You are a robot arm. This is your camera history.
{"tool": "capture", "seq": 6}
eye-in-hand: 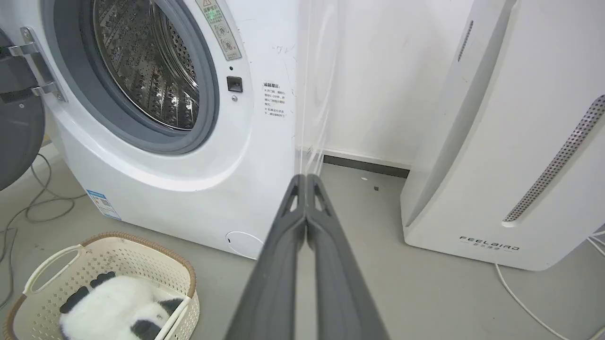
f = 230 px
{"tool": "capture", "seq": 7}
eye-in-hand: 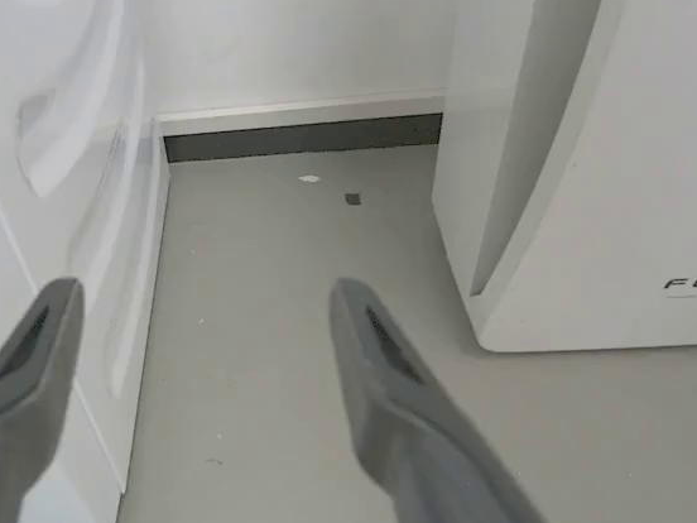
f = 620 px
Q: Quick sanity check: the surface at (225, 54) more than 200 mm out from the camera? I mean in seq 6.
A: yes
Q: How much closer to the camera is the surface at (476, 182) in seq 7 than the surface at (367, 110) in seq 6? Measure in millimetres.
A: 282
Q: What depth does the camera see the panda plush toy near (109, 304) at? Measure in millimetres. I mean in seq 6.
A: 426
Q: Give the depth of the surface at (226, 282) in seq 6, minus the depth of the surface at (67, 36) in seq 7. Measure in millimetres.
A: 208
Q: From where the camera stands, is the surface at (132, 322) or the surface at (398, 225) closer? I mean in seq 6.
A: surface at (132, 322)
